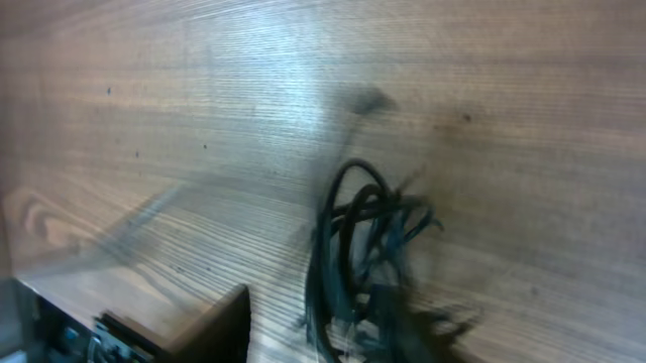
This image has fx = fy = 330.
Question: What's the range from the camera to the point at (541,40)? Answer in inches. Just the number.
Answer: 8.2

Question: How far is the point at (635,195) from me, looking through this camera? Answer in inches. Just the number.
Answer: 7.8

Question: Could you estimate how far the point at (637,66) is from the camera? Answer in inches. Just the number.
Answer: 7.4

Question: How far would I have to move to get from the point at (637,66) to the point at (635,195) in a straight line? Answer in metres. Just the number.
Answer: 0.076

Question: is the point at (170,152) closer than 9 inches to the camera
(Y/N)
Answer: N

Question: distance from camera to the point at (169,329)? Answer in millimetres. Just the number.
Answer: 469

